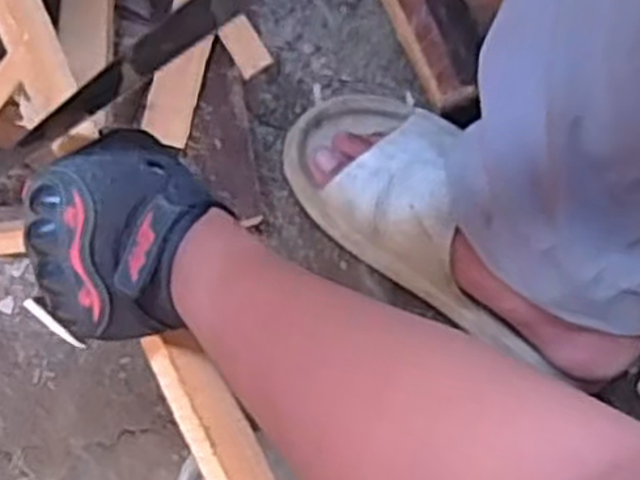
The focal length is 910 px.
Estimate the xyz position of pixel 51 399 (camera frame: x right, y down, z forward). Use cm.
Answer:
(-20.4, 12.2, 67.6)

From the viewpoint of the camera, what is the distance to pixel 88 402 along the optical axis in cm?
67.8

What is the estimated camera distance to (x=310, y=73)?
751mm

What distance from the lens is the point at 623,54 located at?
0.521 metres

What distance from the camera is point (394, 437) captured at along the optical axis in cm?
29.6

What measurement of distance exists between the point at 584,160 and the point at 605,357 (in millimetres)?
147

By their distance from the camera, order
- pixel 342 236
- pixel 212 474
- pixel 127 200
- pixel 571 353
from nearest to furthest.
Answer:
1. pixel 127 200
2. pixel 212 474
3. pixel 571 353
4. pixel 342 236

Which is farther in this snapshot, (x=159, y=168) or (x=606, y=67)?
(x=606, y=67)

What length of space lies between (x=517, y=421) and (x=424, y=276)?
1.279ft

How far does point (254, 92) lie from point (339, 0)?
105mm

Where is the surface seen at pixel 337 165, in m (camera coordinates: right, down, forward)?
(0.012, -0.055, 0.685)

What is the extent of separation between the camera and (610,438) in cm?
27.8

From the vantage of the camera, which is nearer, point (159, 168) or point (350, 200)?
point (159, 168)

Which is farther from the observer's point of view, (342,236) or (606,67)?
(342,236)

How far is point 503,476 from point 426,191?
385 mm

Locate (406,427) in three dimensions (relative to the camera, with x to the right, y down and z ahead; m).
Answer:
(0.027, 0.060, 0.296)

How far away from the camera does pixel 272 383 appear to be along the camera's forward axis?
0.345 meters

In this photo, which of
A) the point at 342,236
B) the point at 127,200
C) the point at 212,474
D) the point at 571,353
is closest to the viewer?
the point at 127,200

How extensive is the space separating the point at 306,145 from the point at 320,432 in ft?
1.300

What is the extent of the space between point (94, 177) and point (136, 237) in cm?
4.5

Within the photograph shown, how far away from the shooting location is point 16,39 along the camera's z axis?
50.3 centimetres

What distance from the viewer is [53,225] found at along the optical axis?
471 millimetres

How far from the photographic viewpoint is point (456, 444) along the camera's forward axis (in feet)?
0.934
